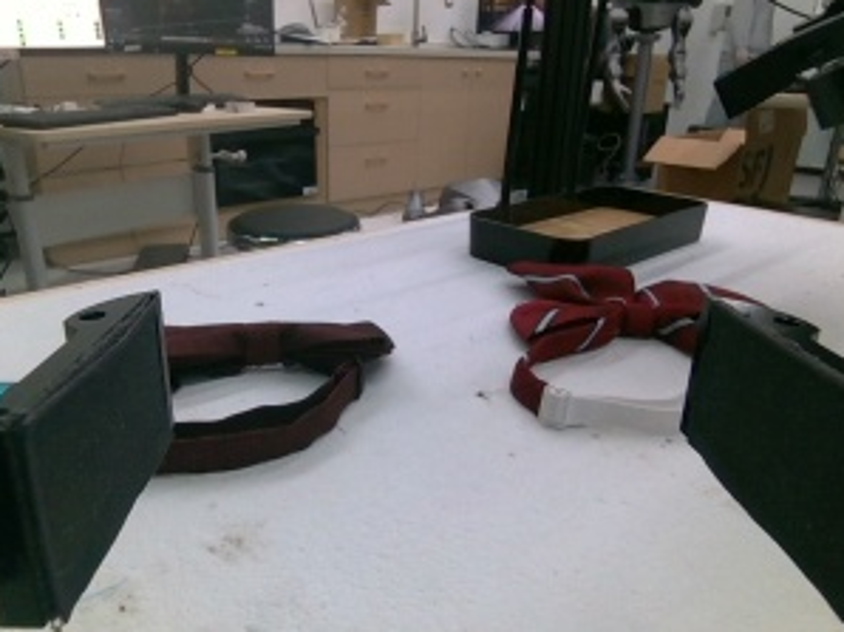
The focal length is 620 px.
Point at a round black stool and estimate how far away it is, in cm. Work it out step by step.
Location: (276, 225)
Edges: (229, 232), (349, 212)
Span in the image = sqrt((349 - 229)^2 + (232 - 212)^2) = 122 px
Actual span ≈ 30.6 cm
Depth = focal length * actual span / span in the image = 620 * 30.6 / 122 = 155.5 cm
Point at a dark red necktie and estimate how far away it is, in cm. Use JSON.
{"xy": [587, 310], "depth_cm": 31.6}
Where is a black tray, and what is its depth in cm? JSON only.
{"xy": [505, 245], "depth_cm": 42.6}
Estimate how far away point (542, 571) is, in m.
0.175
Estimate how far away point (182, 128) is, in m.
1.452
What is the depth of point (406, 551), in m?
0.181
